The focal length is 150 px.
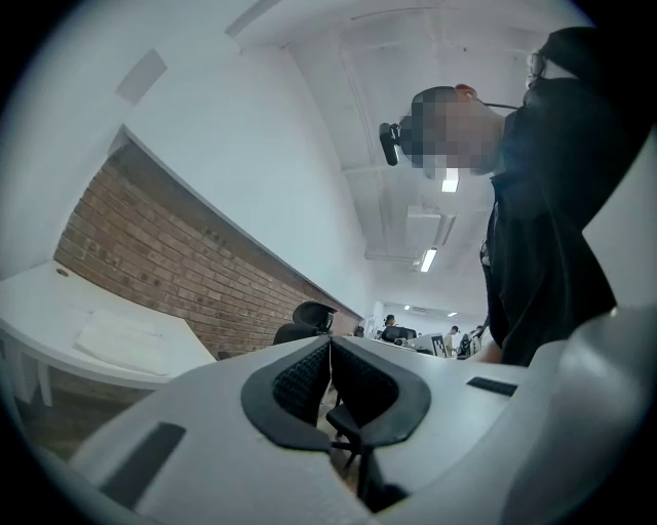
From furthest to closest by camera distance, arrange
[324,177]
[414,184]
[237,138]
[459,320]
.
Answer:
[459,320], [414,184], [324,177], [237,138]

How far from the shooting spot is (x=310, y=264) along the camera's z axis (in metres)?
1.704

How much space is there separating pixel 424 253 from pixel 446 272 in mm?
1806

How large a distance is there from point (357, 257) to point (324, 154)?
7.105ft

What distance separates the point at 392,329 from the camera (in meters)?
1.416

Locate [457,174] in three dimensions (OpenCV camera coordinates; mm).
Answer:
(1568, -1019, 1384)

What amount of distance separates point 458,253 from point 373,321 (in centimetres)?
315.8

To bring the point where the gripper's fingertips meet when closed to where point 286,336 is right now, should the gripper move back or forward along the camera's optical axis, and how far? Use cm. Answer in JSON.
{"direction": "forward", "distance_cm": 60.7}

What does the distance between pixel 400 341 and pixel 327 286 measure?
1.877 metres

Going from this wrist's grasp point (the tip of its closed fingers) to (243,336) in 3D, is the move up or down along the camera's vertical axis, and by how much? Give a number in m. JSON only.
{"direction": "down", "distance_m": 0.591}

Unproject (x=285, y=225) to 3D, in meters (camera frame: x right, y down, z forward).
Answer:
(-0.346, -0.301, 1.298)

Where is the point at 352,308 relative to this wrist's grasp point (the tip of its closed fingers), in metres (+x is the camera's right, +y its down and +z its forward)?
(0.586, 1.029, 3.241)

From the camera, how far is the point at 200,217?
0.794 m

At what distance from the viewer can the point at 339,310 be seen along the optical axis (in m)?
3.032

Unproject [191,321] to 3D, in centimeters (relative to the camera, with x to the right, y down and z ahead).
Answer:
(-85.2, 39.2, 76.2)

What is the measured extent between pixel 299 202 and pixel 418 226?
2.017 meters

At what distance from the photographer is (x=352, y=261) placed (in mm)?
3023

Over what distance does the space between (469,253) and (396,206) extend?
2.503 m

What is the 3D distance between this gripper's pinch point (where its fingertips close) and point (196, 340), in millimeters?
805

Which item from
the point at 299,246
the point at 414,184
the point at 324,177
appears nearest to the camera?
the point at 299,246

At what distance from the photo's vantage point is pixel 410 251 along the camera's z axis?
3.657 m

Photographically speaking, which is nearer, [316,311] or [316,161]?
[316,311]

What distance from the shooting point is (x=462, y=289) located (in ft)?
12.231

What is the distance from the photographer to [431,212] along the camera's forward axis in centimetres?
207.4

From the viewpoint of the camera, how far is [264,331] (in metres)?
1.333

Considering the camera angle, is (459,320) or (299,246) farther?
(459,320)
